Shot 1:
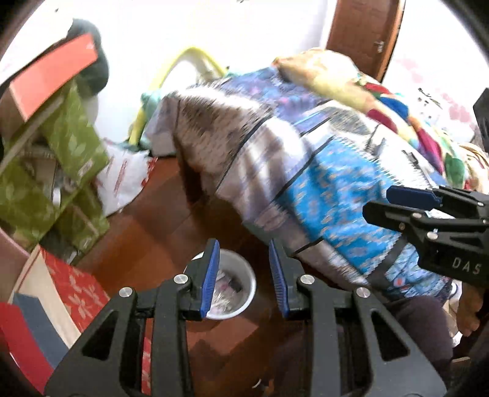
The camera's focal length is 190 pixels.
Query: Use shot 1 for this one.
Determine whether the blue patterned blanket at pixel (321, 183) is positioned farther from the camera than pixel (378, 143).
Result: no
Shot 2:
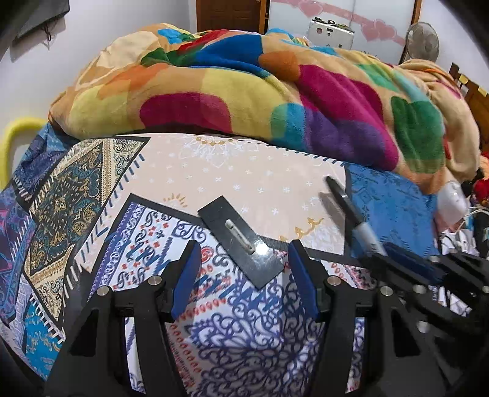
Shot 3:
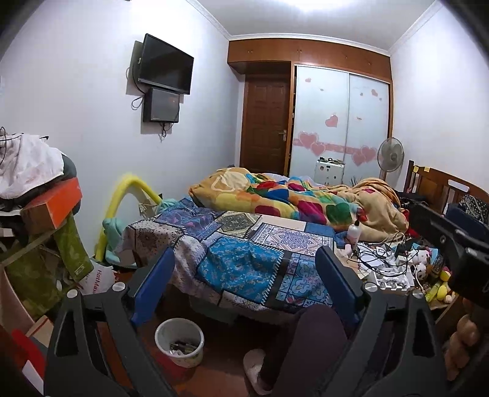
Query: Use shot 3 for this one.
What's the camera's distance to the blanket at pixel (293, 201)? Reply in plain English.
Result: 39.3 in from the camera.
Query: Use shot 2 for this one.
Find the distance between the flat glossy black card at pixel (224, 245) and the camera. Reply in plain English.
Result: Depth: 5.0 in.
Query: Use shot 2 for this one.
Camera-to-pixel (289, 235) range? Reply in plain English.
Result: Roughly 5.3 in from the viewpoint.
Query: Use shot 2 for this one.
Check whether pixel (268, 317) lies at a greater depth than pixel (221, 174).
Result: no
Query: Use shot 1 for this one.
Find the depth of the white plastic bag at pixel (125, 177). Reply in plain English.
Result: Roughly 26.5 in.
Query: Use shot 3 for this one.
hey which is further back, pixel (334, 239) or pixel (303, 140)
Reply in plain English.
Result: Pixel (303, 140) is more distant.
